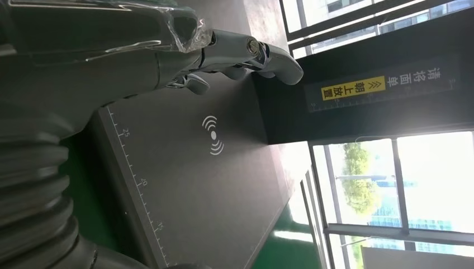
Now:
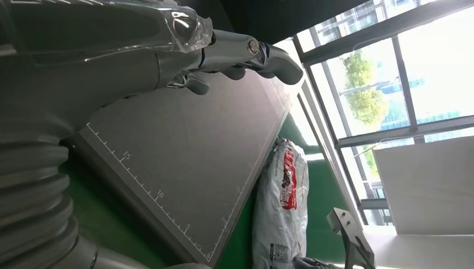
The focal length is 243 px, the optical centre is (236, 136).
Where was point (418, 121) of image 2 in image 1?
[410, 225]
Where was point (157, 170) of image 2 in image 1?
[178, 242]
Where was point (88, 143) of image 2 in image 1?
[134, 211]
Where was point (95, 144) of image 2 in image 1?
[139, 212]
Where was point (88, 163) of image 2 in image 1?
[128, 227]
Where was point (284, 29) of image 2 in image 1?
[305, 131]
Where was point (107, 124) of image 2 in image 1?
[152, 195]
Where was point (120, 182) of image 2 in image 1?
[147, 250]
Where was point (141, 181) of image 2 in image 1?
[163, 251]
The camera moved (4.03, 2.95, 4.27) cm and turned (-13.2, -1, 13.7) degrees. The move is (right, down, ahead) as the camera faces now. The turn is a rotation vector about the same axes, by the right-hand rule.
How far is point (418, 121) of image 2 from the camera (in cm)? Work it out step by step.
Match in image 1: (410, 225)
Lens distortion: small
Without the rotation = (410, 225) rotated by (13.2, 1, -13.7) degrees = (419, 124)
Shift in y = 124 − 121 = 3 px, too small to triangulate
Depth ≈ 247.5 cm
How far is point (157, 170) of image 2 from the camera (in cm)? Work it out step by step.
Match in image 1: (178, 242)
Lens distortion: small
Without the rotation = (178, 242) rotated by (13.2, 1, -13.7) degrees = (205, 190)
Shift in x = 205 − 157 = 48 px
Pixels from centre = 205 − 236 = -31 px
Depth = (focal length × move right − pixels from centre × move ahead) / shift = (243 × 4.03 − (-31) × 4.27) / 48 = (979.29 − (-132.37)) / 48 = 1111.66 / 48 = 23.2 cm
